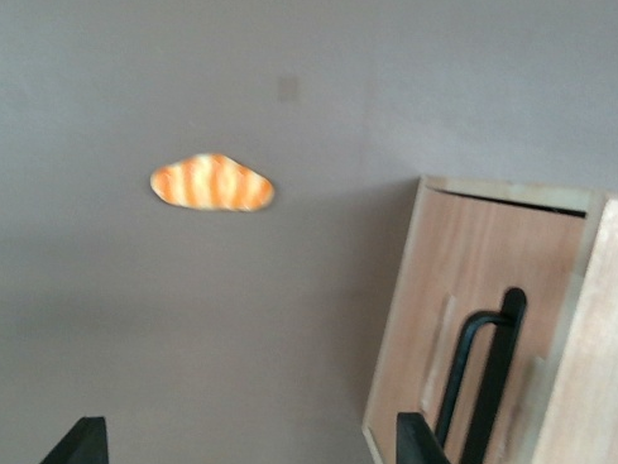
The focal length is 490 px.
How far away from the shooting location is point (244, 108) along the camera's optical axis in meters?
0.568

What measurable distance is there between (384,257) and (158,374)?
1.040ft

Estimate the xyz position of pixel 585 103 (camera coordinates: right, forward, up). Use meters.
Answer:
(0.335, 0.611, 0.156)

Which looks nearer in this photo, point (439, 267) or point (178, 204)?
point (439, 267)

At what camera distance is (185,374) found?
602 millimetres

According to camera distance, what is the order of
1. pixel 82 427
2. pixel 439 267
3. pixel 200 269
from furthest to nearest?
pixel 200 269 → pixel 439 267 → pixel 82 427

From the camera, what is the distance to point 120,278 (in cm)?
57.8

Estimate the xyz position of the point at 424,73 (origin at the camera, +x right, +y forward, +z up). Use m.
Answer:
(0.135, 0.586, 0.185)

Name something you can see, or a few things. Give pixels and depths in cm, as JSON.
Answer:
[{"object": "black bar handle", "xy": [498, 373], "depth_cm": 35.6}]

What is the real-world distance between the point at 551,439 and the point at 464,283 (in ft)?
0.541

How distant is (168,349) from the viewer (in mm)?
596

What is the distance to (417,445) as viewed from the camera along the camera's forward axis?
126 mm

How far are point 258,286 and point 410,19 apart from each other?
0.360m

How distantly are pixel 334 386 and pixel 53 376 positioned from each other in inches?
13.78

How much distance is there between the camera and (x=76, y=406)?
0.593 m

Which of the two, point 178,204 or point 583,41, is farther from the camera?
point 583,41

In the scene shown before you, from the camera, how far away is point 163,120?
1.836ft

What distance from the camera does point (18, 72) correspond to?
0.535 m
